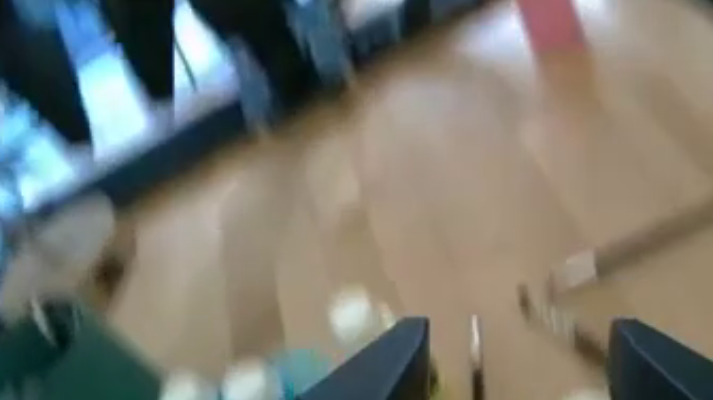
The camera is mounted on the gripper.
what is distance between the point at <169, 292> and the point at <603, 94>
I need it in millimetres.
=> Around 418 mm, point to point.
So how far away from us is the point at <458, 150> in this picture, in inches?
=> 22.8 in.
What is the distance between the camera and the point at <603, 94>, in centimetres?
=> 54.0 cm, roughly.
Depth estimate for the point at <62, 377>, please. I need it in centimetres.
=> Approximately 44.2 cm.
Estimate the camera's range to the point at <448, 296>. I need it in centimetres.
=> Maybe 48.5 cm.
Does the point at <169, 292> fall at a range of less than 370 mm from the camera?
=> No
